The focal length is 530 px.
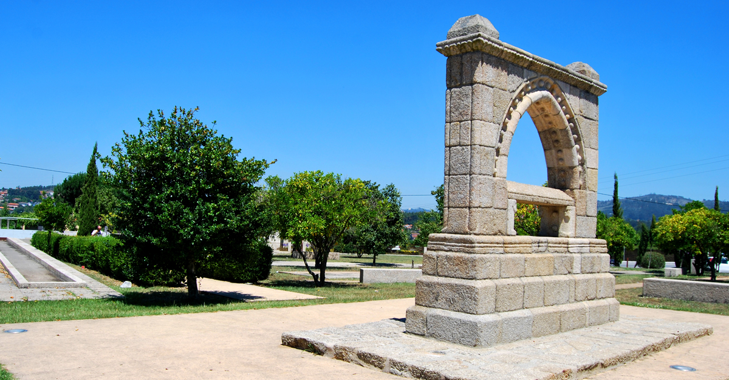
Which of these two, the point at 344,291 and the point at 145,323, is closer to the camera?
the point at 145,323

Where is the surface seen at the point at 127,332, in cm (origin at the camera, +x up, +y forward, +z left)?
(-201, 748, 336)

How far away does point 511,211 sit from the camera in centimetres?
721

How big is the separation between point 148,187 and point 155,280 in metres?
4.81

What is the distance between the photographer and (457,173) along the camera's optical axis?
694cm

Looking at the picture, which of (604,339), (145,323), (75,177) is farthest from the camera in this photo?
(75,177)

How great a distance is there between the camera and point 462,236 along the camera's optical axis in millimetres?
6746

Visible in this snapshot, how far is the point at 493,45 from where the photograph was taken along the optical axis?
698 cm

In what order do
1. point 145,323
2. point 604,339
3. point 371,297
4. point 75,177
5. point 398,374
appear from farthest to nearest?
point 75,177 > point 371,297 > point 145,323 > point 604,339 > point 398,374

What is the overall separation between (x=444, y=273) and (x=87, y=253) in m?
16.7

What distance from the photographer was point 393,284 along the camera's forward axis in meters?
18.2

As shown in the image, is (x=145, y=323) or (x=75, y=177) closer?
(x=145, y=323)

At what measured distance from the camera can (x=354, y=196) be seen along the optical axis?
53.7 ft

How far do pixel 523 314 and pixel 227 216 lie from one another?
6.07m

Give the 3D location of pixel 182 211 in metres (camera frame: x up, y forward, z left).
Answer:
(-0.40, 10.05, 3.46)

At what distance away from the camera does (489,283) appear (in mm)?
6480

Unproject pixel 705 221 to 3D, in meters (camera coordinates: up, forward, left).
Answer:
(-1.25, 21.30, -13.75)

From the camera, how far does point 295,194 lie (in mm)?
15812

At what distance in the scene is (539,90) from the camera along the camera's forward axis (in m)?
8.05

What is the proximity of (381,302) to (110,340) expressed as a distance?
6731 millimetres

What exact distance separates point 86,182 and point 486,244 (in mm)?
32420

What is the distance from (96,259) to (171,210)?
10233mm
